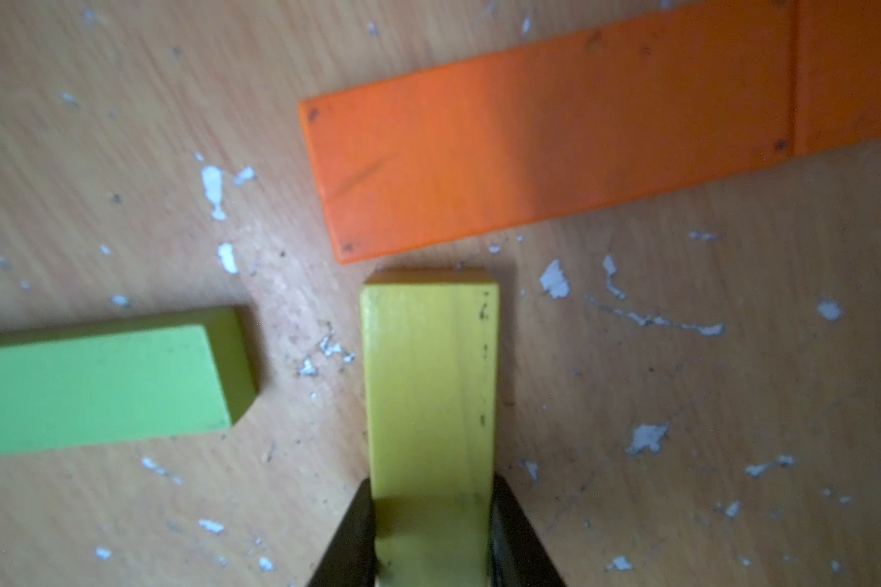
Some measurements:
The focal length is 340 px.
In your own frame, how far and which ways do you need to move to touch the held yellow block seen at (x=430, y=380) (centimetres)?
right by 0.1; up by 4.1; back by 0.4
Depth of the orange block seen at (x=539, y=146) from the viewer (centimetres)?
6.5
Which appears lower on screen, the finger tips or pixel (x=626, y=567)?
pixel (x=626, y=567)
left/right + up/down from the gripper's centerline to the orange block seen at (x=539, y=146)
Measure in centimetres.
right by 2.2; up by 8.3
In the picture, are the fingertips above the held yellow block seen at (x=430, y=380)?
no
